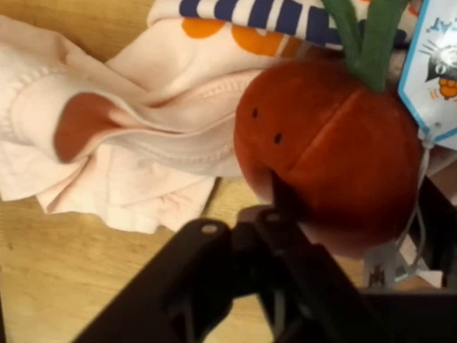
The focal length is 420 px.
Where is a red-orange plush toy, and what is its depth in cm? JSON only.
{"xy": [324, 132], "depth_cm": 13.0}
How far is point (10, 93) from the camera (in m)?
0.16
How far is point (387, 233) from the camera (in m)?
0.14
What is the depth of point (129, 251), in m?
0.26
